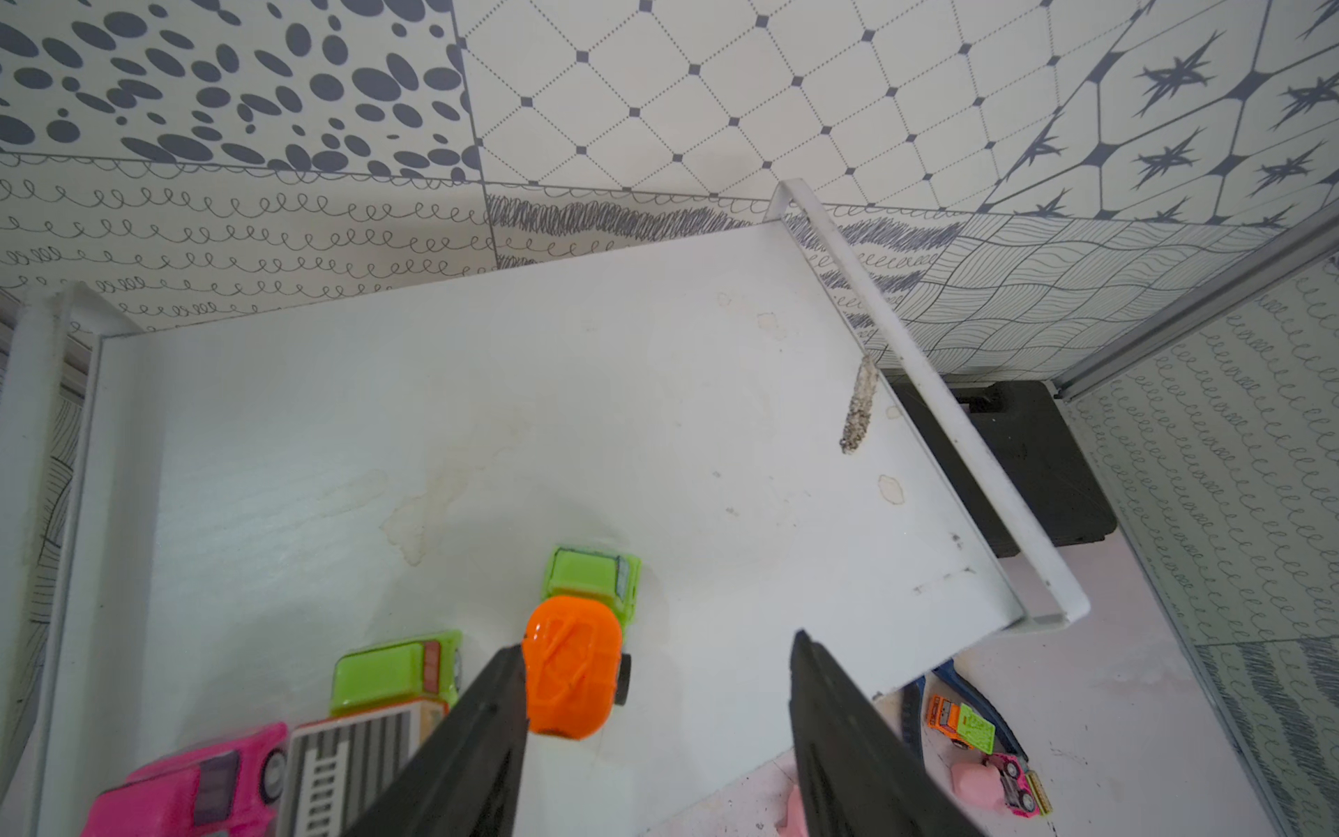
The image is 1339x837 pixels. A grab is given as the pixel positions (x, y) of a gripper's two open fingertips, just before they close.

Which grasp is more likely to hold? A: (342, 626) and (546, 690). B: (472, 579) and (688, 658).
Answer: B

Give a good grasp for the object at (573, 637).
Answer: [[501, 596], [654, 652]]

